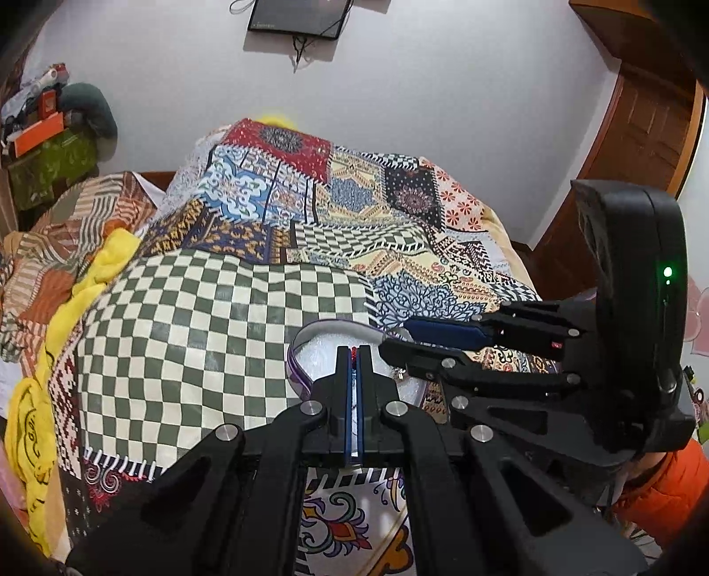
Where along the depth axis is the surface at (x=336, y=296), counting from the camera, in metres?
0.240 metres
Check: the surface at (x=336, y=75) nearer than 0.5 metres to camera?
no
